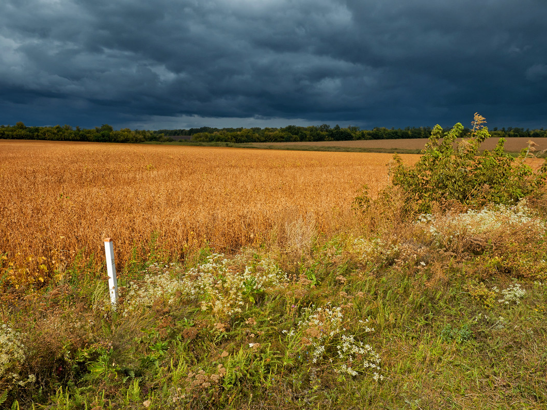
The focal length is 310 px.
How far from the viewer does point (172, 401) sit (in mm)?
2819

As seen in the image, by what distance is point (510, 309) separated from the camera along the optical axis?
4.34 meters

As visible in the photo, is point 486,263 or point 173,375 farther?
point 486,263

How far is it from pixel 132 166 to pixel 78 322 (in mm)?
19580

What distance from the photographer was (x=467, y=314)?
14.2 feet

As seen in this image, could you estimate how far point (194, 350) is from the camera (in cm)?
350

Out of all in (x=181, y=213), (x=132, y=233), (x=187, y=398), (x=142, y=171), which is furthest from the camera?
(x=142, y=171)

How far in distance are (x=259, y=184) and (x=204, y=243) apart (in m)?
7.84

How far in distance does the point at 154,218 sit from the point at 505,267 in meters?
7.29

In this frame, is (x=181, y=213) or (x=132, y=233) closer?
(x=132, y=233)

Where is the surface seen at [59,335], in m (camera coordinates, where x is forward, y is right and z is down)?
(3.26, -2.16, 1.33)

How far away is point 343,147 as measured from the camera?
7287 centimetres

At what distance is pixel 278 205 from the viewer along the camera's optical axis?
897 centimetres

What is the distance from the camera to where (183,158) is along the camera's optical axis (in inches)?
1269

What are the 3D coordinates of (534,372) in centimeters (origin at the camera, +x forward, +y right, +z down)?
(322, 278, 179)

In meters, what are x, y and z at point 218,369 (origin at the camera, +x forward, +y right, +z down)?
(3.02, -0.53, 1.58)

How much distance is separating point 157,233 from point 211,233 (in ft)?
3.80

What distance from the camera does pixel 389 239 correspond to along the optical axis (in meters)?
6.03

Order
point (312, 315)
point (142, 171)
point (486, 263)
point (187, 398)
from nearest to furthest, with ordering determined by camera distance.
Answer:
point (187, 398) < point (312, 315) < point (486, 263) < point (142, 171)

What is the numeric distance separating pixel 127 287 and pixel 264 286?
202 centimetres

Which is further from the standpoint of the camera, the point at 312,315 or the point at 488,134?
the point at 488,134

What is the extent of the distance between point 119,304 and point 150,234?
94.9 inches

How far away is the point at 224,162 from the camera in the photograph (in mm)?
27752
